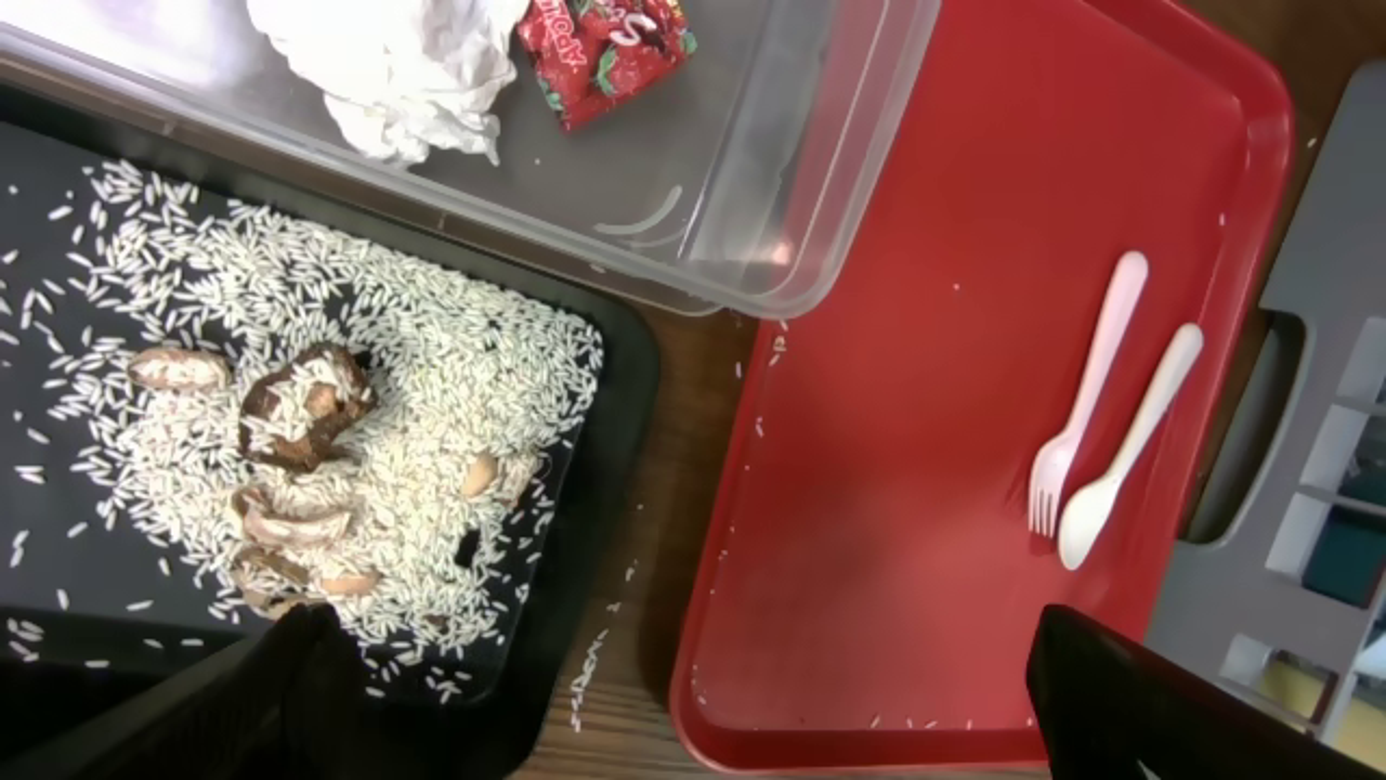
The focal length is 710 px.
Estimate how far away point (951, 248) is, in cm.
33.4
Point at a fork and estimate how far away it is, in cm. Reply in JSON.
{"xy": [1083, 412], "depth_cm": 37.2}
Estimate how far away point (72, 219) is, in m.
0.21
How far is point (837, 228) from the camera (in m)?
0.20
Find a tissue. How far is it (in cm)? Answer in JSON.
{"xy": [401, 79], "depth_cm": 21.4}
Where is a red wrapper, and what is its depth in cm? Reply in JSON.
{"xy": [603, 33], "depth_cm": 23.8}
